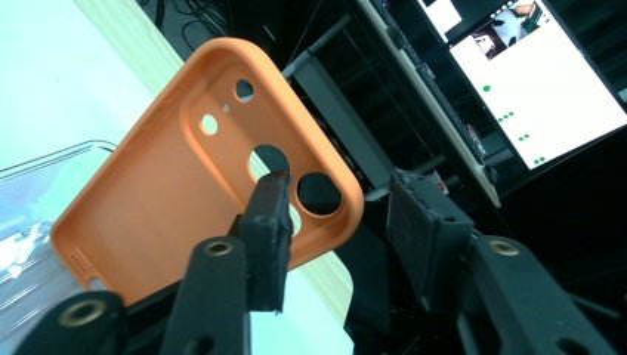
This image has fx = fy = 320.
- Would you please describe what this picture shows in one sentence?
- A black two-fingered gripper is near an orange phone case above a pale table, with a clear plastic container to the left and a lit screen in the dark background.
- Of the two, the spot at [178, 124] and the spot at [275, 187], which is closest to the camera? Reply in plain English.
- Of the spot at [178, 124] and the spot at [275, 187], the one in front from the camera's view is the spot at [275, 187].
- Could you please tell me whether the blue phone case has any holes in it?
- It does have holes, but it's orange, not blue.
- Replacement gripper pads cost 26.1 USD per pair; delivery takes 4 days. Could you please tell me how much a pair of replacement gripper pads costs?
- 26.1 USD per pair
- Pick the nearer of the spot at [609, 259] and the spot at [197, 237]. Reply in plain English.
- Between the spot at [609, 259] and the spot at [197, 237], the one closer to the camera is the spot at [197, 237].
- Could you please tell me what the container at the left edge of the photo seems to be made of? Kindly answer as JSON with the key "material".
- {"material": "clear plastic"}
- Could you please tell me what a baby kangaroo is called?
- A joey
